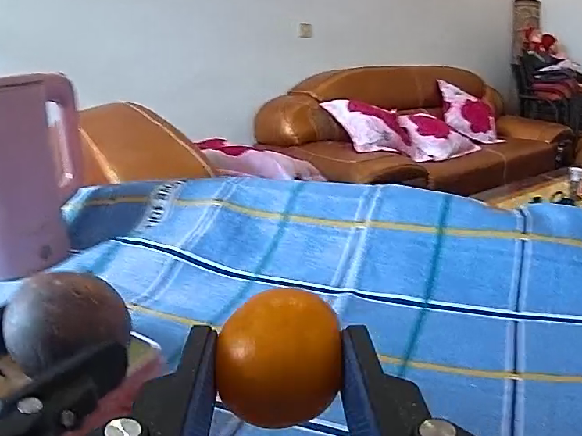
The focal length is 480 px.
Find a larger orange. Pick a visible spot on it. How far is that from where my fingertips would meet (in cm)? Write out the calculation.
Where the fingertips would meet: pixel (278, 346), depth: about 12.9 cm
Larger orange: pixel (279, 348), depth: about 10.8 cm
Ahead = object depth - fingertip depth = 10.8 - 12.9 = -2.1 cm
Right of the fingertips: about 0.0 cm
Down from the fingertips: about -0.6 cm
Distance = sqrt(ahead^2 + right^2 + down^2) = sqrt((-2.1)^2 + 0.0^2 + (-0.6)^2) = 2.2 cm
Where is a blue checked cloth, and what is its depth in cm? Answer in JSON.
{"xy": [540, 327], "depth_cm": 32.5}
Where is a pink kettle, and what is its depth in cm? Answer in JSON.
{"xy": [10, 179], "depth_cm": 44.5}
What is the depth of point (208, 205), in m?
0.509
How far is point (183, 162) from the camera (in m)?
1.242
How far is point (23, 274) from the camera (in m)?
0.466
